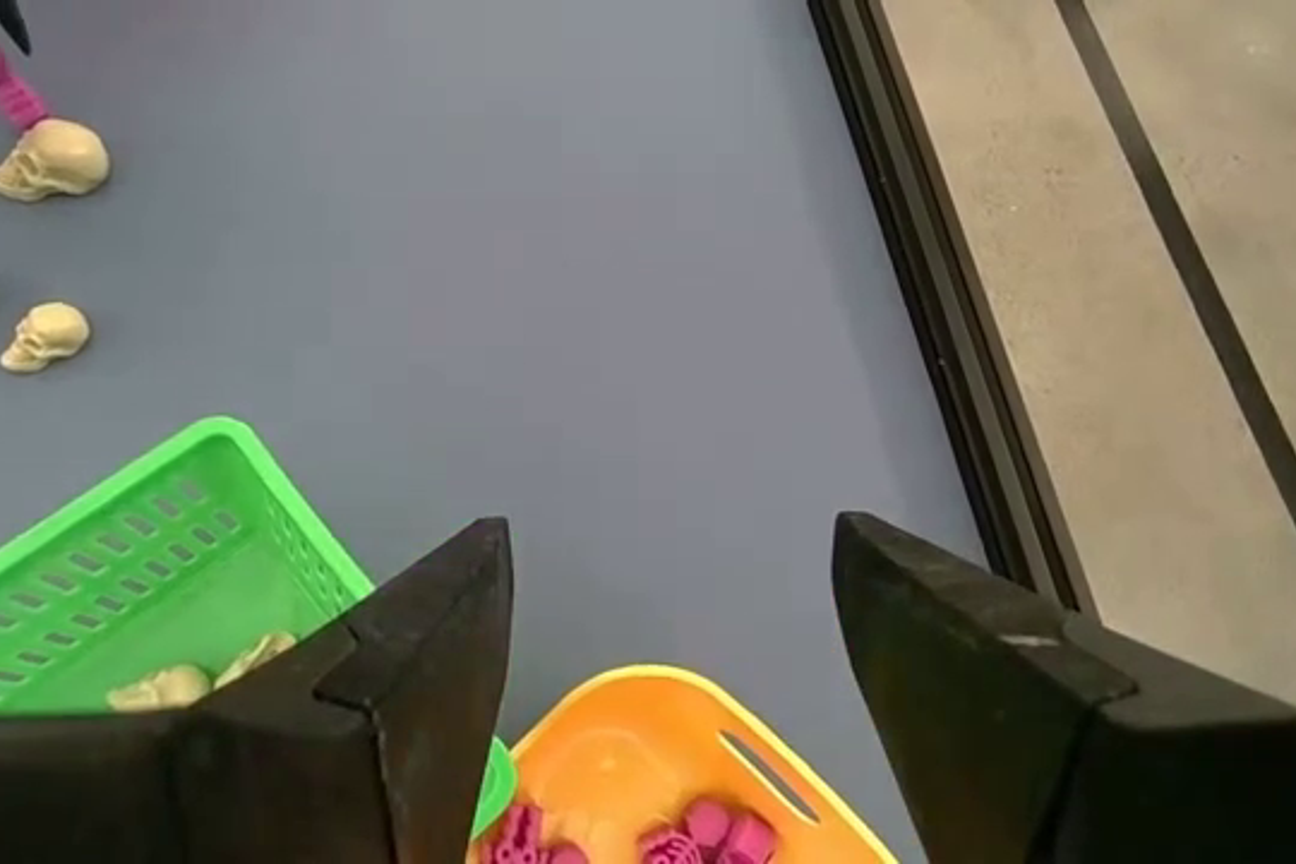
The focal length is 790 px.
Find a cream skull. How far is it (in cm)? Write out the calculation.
Pixel: (58, 159)
Endpoints: (41, 122), (51, 193)
Size in the image = sqrt((51 - 41)^2 + (193 - 122)^2) = 72 px
Real size: about 2.1 cm
Depth = focal length * real size / size in the image = 790 * 2.1 / 72 = 23.0 cm
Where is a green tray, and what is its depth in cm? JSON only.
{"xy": [186, 562], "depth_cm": 21.2}
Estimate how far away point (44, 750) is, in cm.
3.6
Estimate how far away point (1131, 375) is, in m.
1.30
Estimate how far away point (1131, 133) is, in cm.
147.3
